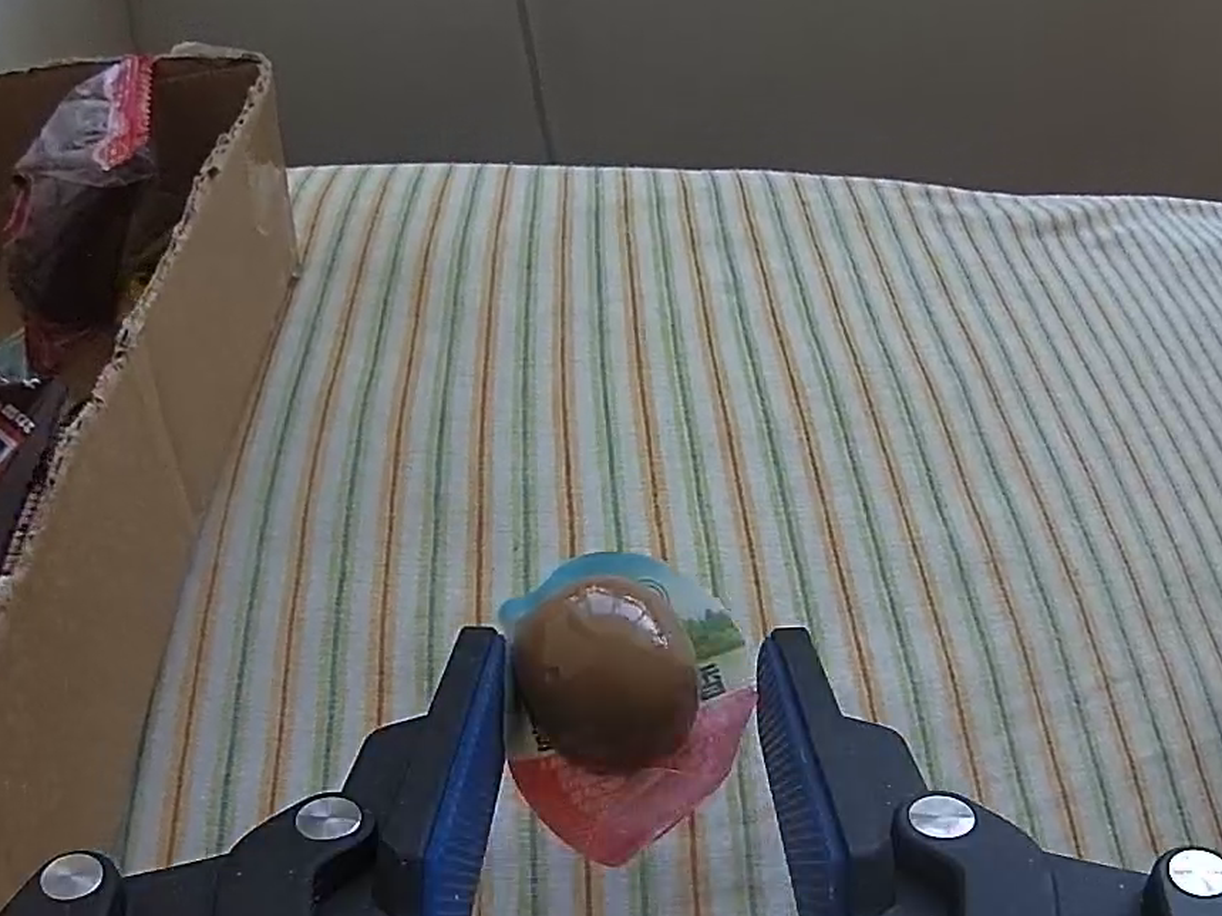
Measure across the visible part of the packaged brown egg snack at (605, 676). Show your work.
Physical size ~ 3.8 cm
Edges: (539, 584), (698, 807)
Apparent size = sqrt((698 - 539)**2 + (807 - 584)**2) = 274 px
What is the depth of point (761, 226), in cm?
25.9
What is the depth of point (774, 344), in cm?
22.5
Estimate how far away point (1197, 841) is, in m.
0.139
